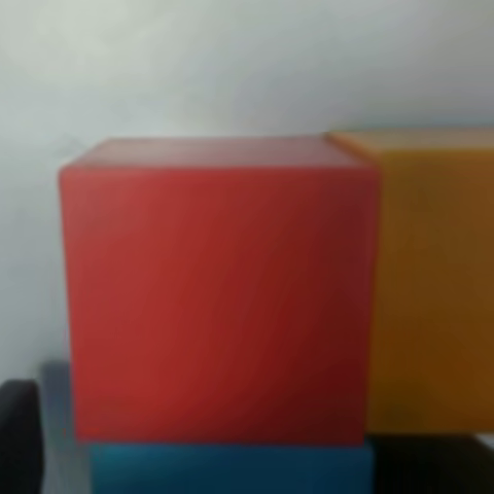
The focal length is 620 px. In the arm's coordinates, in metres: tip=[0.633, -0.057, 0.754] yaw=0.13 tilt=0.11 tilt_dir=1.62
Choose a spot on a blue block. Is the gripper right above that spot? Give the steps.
Blue block: at (125, 468)
Where the gripper would land: (186, 410)
Offset right in the image ~ -0.011 m
Offset up in the image ~ 0.003 m
Image right, in the arm's axes = (cos(yaw), sin(yaw)) = (cos(0.13), sin(0.13)) = (0.992, 0.130)
Image up, in the arm's axes = (-sin(yaw), cos(yaw)) = (-0.130, 0.992)
Move = offset right * image right + offset up * image up = -0.011 * (0.992, 0.130) + 0.003 * (-0.130, 0.992) = (-0.011, 0.002) m
Goal = tip + move = (0.633, -0.057) + (-0.011, 0.002) = (0.622, -0.055) m
Length of the move = sqrt((-0.011)**2 + 0.002**2) = 0.011 m
Lined up (within 0.02 m)? 0.011 < 0.02, so yes
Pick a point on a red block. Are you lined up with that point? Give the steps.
Red block: at (220, 254)
Where the gripper would land: (186, 410)
Offset right in the image ~ 0.003 m
Offset up in the image ~ 0.038 m
Image right, in the arm's axes = (cos(yaw), sin(yaw)) = (cos(0.13), sin(0.13)) = (0.992, 0.130)
Image up, in the arm's axes = (-sin(yaw), cos(yaw)) = (-0.130, 0.992)
Move = offset right * image right + offset up * image up = 0.003 * (0.992, 0.130) + 0.038 * (-0.130, 0.992) = (-0.002, 0.038) m
Goal = tip + move = (0.633, -0.057) + (-0.002, 0.038) = (0.631, -0.019) m
Length of the move = sqrt((-0.002)**2 + 0.038**2) = 0.038 m
Lined up (within 0.02 m)? 0.038 >= 0.02, so no
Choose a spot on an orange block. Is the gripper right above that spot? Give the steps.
Orange block: at (433, 326)
Where the gripper would land: (186, 410)
Offset right in the image ~ 0.034 m
Offset up in the image ~ 0.028 m
Image right, in the arm's axes = (cos(yaw), sin(yaw)) = (cos(0.13), sin(0.13)) = (0.992, 0.130)
Image up, in the arm's axes = (-sin(yaw), cos(yaw)) = (-0.130, 0.992)
Move = offset right * image right + offset up * image up = 0.034 * (0.992, 0.130) + 0.028 * (-0.130, 0.992) = (0.030, 0.032) m
Goal = tip + move = (0.633, -0.057) + (0.030, 0.032) = (0.663, -0.025) m
Length of the move = sqrt(0.030**2 + 0.032**2) = 0.044 m
Lined up (within 0.02 m)? 0.044 >= 0.02, so no
